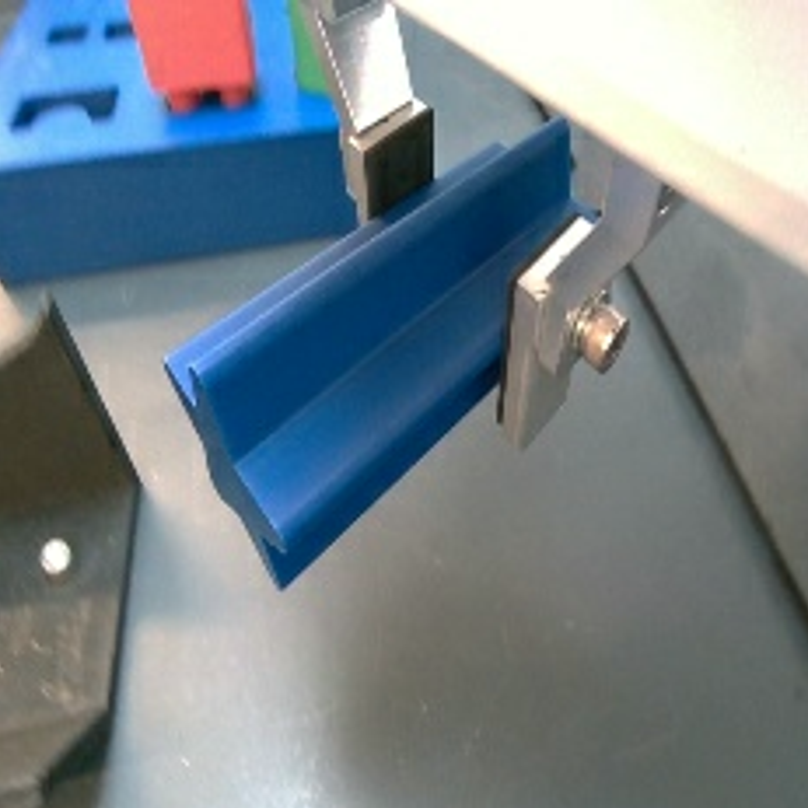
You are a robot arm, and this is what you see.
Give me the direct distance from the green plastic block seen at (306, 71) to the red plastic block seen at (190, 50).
0.058 meters
